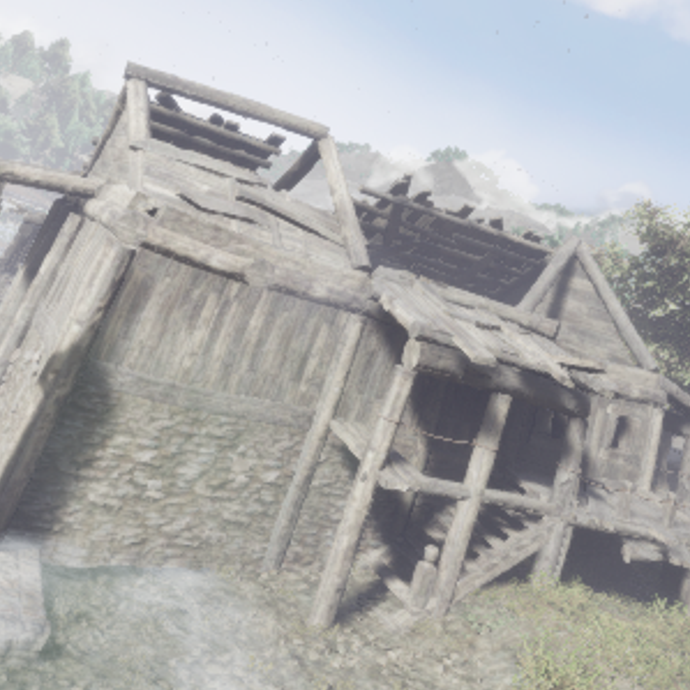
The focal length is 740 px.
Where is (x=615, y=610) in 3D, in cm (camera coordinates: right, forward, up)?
(592, 1704, -553)

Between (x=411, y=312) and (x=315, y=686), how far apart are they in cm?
598

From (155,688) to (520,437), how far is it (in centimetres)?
949

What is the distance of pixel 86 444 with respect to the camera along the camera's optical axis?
1365 centimetres

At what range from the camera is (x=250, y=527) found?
15375mm

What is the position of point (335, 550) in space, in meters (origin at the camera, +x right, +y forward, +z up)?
(-0.09, 13.71, -3.34)

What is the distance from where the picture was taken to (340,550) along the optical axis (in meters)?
13.7

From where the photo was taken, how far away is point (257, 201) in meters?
14.9

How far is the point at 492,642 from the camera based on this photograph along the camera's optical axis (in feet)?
45.9

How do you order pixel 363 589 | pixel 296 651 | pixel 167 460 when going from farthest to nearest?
pixel 363 589
pixel 167 460
pixel 296 651

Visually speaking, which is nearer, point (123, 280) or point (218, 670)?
point (218, 670)

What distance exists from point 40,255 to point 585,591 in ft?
48.8

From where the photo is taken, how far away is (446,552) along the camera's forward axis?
14742 millimetres

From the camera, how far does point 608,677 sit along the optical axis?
12745 mm

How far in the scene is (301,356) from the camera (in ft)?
49.4

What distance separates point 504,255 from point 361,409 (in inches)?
391

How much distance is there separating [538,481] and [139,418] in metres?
8.87

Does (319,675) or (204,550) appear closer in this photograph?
(319,675)

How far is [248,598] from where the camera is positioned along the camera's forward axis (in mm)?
14540

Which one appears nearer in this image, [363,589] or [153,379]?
[153,379]

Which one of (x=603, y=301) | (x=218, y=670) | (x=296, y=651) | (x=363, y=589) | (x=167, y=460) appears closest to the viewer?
(x=218, y=670)

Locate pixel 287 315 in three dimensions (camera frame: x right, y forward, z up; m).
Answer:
(-1.08, 14.74, 0.70)

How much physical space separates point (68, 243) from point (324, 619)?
958 centimetres
